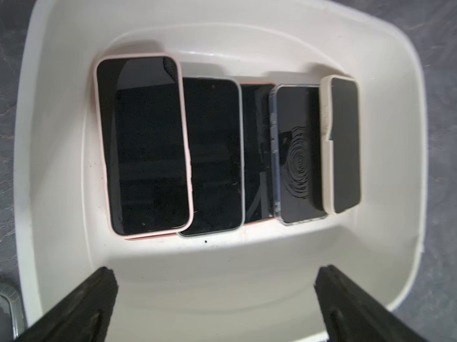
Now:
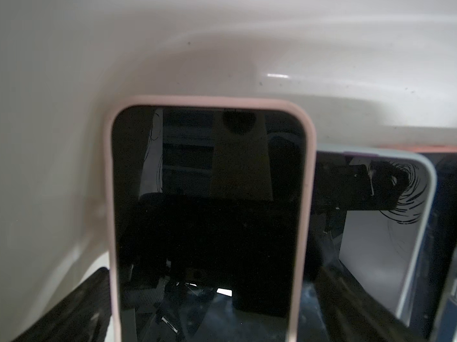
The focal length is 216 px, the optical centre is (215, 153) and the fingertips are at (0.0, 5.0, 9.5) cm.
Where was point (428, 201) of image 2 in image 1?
[243, 99]
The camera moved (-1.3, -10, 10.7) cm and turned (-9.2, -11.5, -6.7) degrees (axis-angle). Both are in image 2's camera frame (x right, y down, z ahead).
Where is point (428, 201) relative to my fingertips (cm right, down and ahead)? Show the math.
In image 1: (243, 99)
Lens distortion: small, but non-square pixels can throw off triangulation
Depth by eye ~ 9.3 cm
Right of the camera ~ 9.2 cm
Down from the camera ~ 1.9 cm
From the fingertips = (right, down, depth) - fingertips = (9.2, 1.9, 9.3) - (0.0, 5.0, 9.5) = (9.2, -3.1, -0.2) cm
Between the fingers? no
